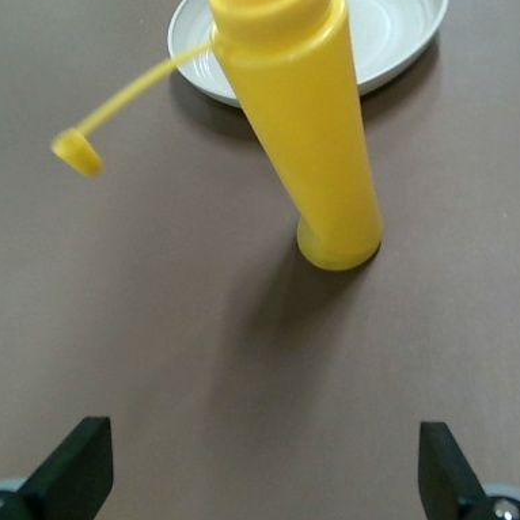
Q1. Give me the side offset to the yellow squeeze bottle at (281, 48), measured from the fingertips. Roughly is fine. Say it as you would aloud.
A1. four millimetres right

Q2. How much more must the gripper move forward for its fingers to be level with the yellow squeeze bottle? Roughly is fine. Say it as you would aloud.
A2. ten millimetres

